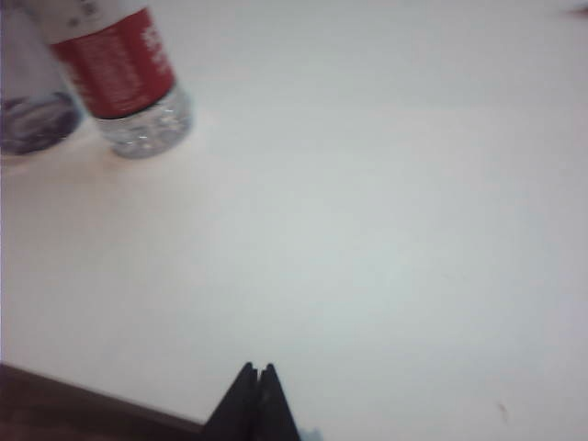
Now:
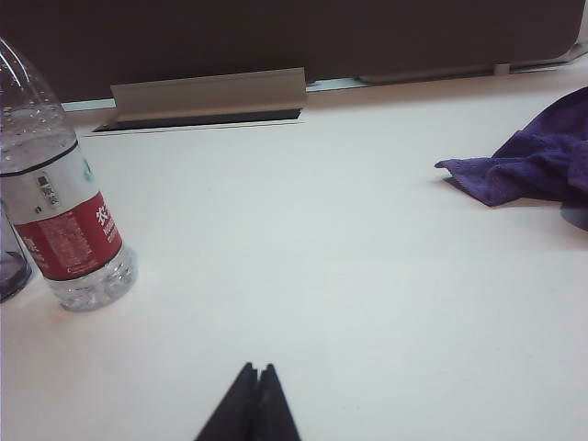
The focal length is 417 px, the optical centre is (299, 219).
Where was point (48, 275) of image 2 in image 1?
[93, 111]
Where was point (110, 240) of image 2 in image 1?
[161, 73]
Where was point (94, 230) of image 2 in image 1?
[141, 56]
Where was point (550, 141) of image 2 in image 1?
out of view
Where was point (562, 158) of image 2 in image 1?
out of view
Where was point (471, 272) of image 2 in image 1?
out of view
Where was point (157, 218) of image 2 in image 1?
[213, 61]
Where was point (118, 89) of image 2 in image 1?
out of view
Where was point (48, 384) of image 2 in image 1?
[102, 230]
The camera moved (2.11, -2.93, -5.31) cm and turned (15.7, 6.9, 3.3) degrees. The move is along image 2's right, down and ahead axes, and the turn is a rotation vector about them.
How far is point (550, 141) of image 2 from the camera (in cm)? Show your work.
In image 1: out of view, so can't triangulate
Depth ~ 41.0 cm
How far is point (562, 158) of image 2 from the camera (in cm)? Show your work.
In image 1: out of view, so can't triangulate
Depth ~ 36.1 cm
